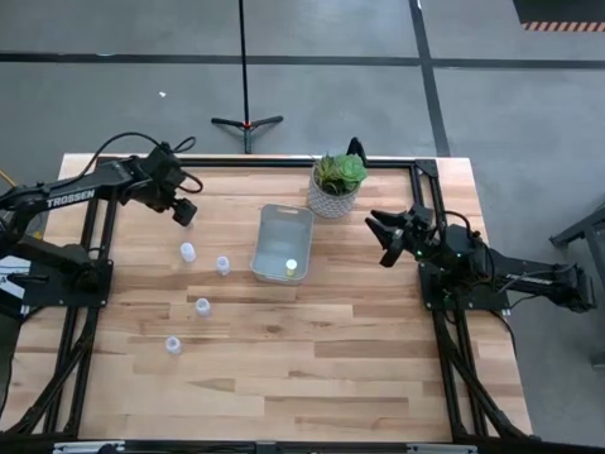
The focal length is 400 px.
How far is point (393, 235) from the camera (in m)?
0.877
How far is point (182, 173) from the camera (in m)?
0.951
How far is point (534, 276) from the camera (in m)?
0.834
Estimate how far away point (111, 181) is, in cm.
78.2
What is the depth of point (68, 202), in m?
0.743
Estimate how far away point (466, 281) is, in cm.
89.4
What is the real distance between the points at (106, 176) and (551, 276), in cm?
92.7
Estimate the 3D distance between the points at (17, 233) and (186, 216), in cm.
35.2
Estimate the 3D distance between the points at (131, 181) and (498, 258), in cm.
77.9
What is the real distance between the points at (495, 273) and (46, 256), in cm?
92.4
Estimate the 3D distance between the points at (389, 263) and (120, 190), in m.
0.576
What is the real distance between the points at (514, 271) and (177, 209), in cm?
74.6
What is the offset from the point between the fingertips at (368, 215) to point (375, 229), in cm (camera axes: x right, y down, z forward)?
1.1, 3.2, -2.4
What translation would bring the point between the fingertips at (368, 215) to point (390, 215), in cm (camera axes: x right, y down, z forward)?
5.0, 0.0, -0.9
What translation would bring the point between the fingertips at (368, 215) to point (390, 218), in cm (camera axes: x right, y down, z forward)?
5.1, 0.6, -0.6
